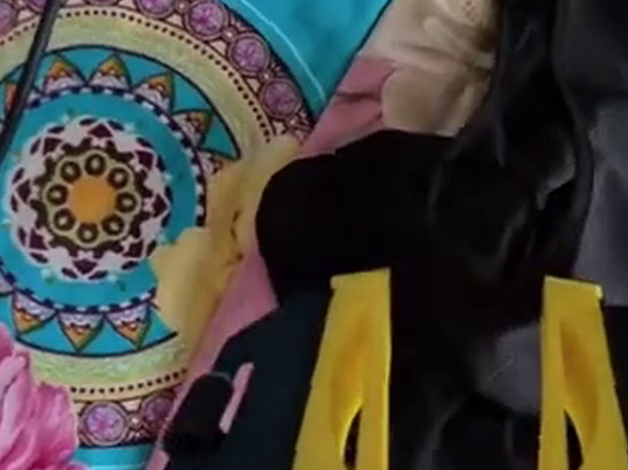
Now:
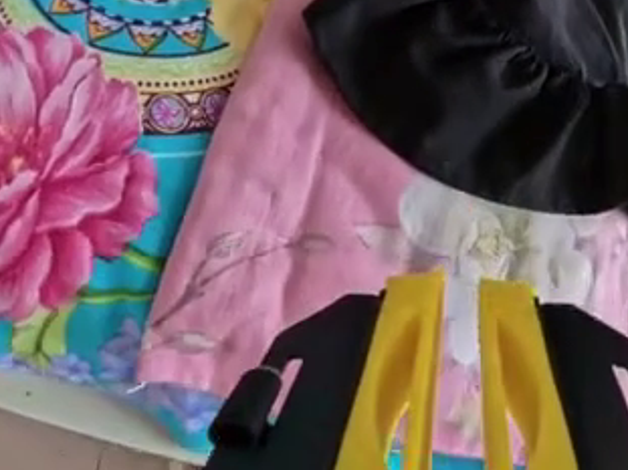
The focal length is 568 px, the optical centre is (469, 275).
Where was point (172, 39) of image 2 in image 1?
[109, 331]
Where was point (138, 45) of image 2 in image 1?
[70, 340]
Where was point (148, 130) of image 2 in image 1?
[84, 442]
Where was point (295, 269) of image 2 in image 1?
out of view
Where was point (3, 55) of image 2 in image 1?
out of view
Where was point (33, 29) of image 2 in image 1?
out of view
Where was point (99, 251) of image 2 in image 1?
out of view
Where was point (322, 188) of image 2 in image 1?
out of view
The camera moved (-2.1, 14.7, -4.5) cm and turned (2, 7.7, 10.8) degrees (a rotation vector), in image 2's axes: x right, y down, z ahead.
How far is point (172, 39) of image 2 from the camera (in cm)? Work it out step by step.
Match in image 1: (109, 331)
Lens distortion: too large to triangulate
Estimated depth ≈ 20.1 cm
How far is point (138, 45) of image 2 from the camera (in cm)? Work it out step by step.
Match in image 1: (70, 340)
Lens distortion: too large to triangulate
Estimated depth ≈ 19.2 cm
